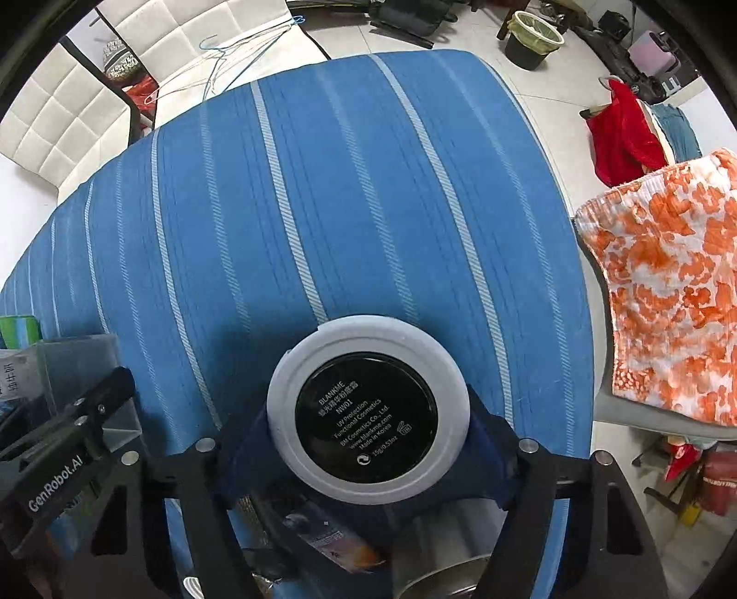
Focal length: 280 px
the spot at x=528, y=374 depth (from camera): 10 centimetres
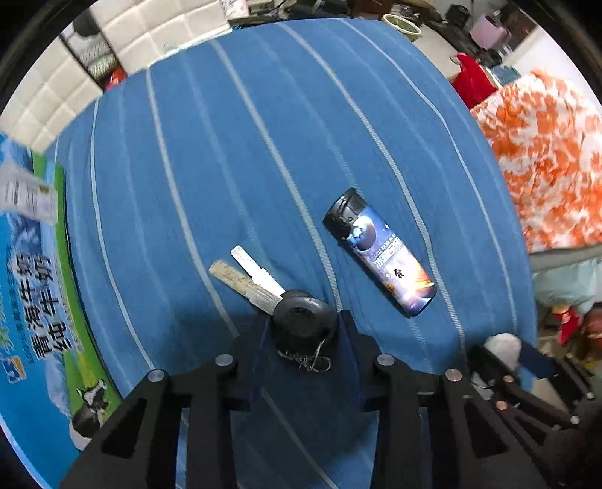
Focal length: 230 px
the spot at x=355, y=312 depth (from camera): 13 centimetres
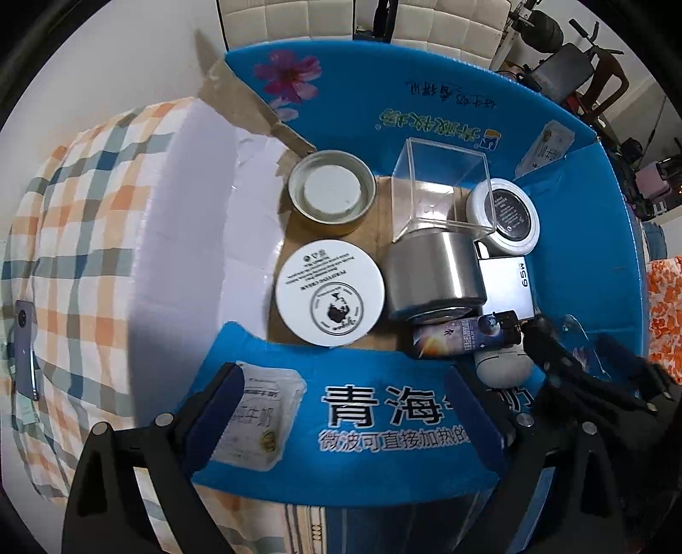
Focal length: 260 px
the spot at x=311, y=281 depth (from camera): 16 centimetres
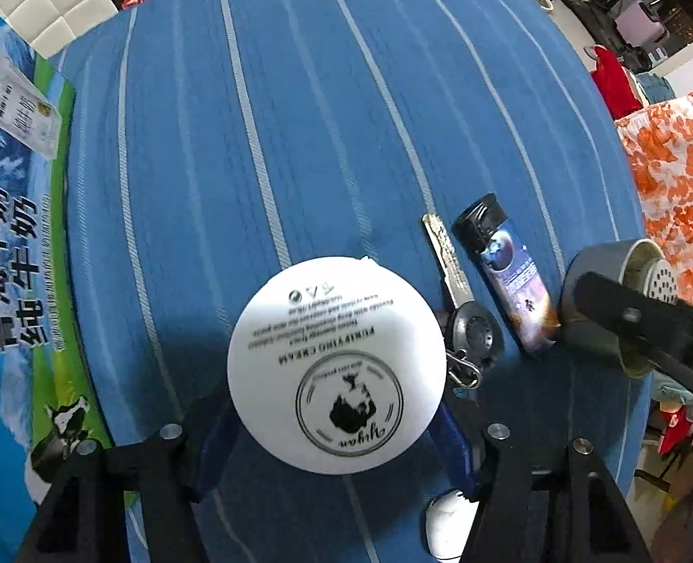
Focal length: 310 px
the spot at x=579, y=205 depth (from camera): 15 centimetres
